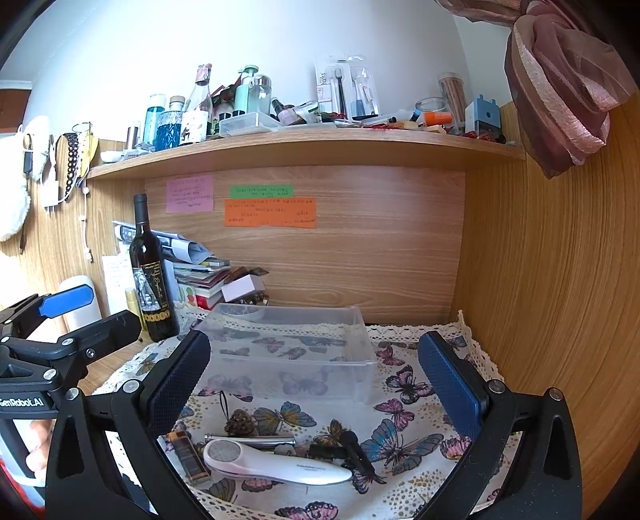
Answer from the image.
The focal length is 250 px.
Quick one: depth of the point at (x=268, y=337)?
Close to 18.0 in.
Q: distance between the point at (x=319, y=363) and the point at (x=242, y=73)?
It comes to 21.4 in.
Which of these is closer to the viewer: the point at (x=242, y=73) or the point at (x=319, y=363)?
The point at (x=319, y=363) is closer to the camera.
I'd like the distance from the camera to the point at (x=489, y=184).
I'd estimate 12.8 in.
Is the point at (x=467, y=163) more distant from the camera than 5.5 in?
Yes
